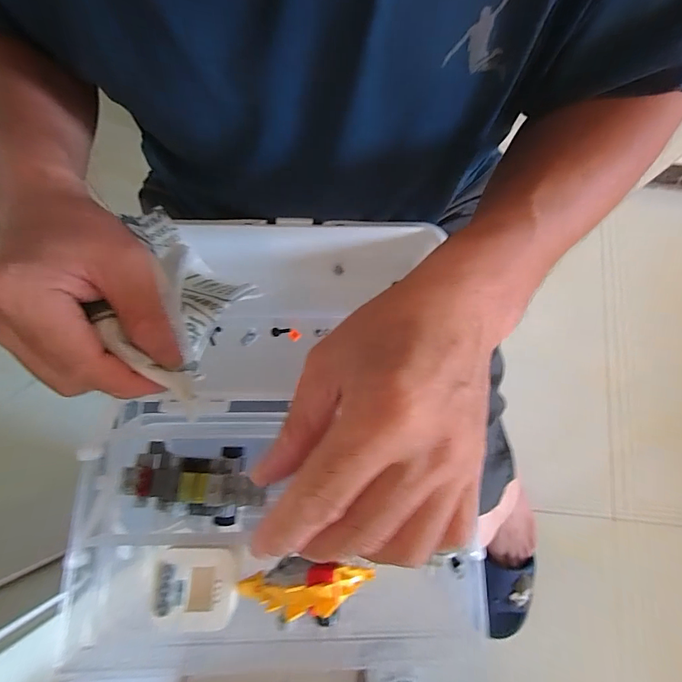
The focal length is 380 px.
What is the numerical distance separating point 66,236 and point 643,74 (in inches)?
13.02

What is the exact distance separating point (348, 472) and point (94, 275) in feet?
0.577

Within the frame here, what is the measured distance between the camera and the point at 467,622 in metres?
0.784

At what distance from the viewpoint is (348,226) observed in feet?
1.097

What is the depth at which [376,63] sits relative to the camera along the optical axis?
183 millimetres

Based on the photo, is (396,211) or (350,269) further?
(350,269)

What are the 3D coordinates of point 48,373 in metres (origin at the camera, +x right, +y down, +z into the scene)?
(-0.160, 0.018, 0.207)

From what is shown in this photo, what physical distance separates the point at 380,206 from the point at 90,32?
20.6 cm

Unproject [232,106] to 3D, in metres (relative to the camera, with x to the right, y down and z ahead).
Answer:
(-0.062, -0.133, 0.215)

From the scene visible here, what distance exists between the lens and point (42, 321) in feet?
0.613

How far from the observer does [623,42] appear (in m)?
0.204

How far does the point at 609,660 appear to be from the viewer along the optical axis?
2.417 feet

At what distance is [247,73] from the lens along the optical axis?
0.194 m

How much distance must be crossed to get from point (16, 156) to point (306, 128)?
0.566 ft

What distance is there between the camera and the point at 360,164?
0.256 m

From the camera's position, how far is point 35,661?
282 millimetres

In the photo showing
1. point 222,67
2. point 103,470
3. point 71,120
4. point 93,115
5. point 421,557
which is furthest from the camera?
point 93,115

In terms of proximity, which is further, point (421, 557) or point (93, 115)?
point (93, 115)

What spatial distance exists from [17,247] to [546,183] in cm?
28.6

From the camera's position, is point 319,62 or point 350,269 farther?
point 350,269

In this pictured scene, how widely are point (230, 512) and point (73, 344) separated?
0.125m

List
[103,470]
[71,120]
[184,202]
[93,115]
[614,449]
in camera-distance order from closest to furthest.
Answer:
[103,470] < [71,120] < [93,115] < [184,202] < [614,449]

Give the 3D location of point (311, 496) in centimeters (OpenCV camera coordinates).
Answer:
(-1.2, 6.2, 15.0)
